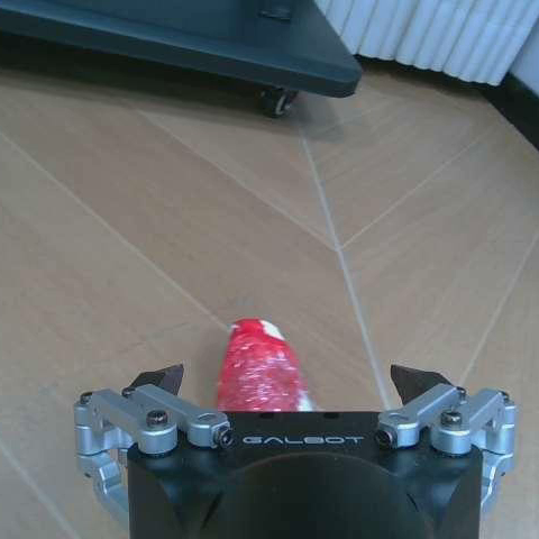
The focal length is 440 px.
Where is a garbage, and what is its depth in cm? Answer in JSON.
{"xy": [262, 368], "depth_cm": 24.6}
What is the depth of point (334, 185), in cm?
50.1
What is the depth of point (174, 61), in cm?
46.1
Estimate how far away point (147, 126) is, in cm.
47.8
